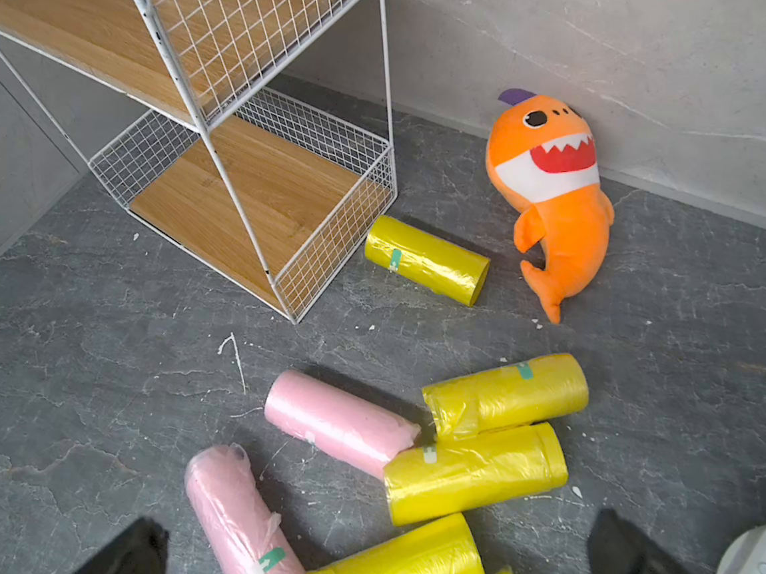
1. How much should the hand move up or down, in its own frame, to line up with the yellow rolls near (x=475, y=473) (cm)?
down: 19.5
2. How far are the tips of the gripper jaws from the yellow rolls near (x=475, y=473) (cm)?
28.0
